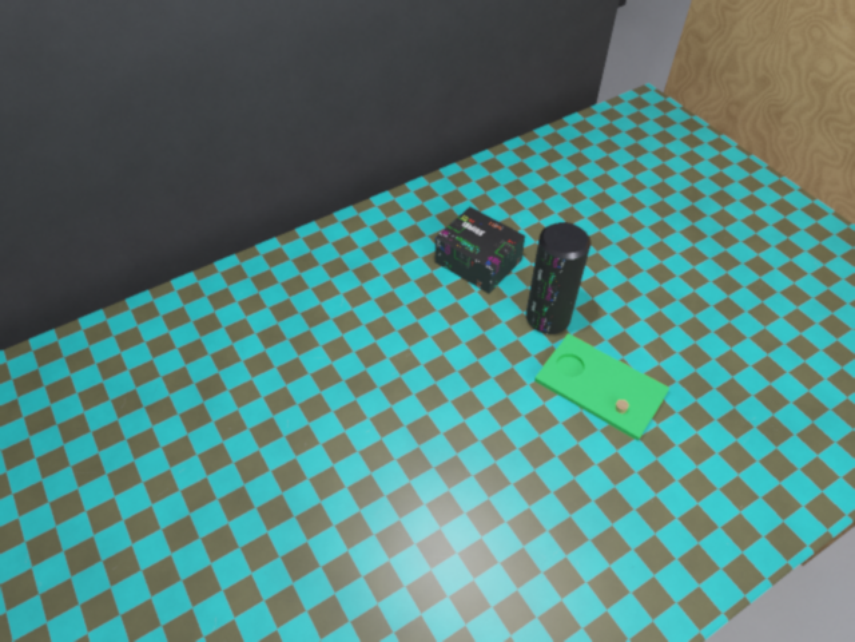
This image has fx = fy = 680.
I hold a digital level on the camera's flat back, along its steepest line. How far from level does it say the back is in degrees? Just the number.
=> 38
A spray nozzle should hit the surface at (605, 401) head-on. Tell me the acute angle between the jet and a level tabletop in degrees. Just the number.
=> 90
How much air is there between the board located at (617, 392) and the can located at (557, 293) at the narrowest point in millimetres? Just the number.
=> 7
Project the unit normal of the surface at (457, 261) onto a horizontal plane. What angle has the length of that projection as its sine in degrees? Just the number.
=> 90
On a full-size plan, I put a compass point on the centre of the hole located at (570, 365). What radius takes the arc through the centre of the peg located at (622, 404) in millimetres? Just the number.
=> 72
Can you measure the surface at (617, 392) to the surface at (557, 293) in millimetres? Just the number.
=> 124
